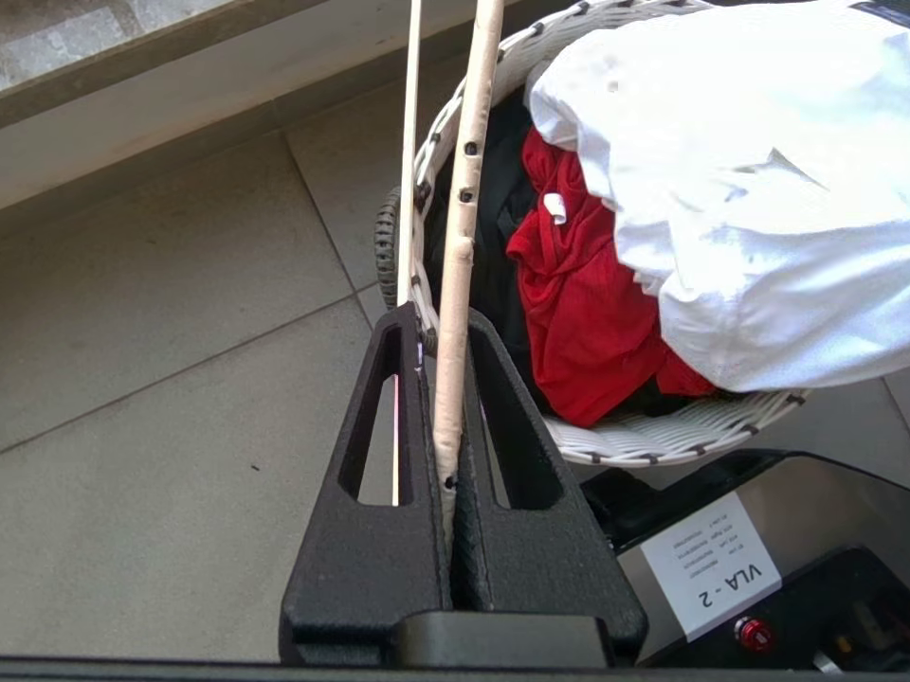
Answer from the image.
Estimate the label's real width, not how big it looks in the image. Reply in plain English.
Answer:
Looks like 98 mm.
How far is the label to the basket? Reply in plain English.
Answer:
Close to 146 mm.
